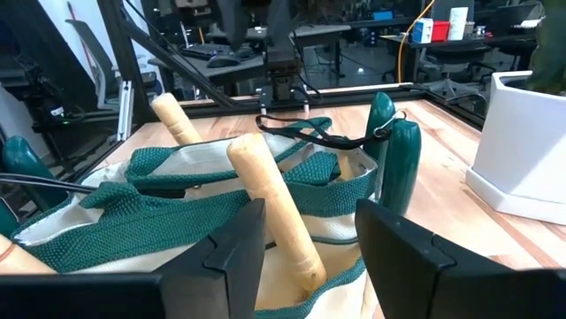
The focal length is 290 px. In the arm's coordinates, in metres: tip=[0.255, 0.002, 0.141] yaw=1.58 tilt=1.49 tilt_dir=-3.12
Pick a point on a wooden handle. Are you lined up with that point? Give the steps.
Wooden handle: pixel (250, 156)
Going straight down, the gripper lands: below the picture
Gap right in the picture ≈ -0.023 m
Gap up in the picture ≈ 0.005 m
Picture right, in the arm's axes = (cos(yaw), sin(yaw)) = (cos(1.58), sin(1.58)) = (-0.009, 1.000)
Picture up, in the arm's axes = (-sin(yaw), cos(yaw)) = (-1.000, -0.009)
Move = gap right × picture right + gap up × picture up = -0.023 × (-0.009, 1.000) + 0.005 × (-1.000, -0.009) = (-0.005, -0.023) m
Goal = tip + move = (0.255, 0.002) + (-0.005, -0.023) = (0.250, -0.021) m
Distance to move = √((-0.005)² + (-0.023)²) = 0.024 m
Lined up (within 0.02 m)? 0.024 ≥ 0.02, so no
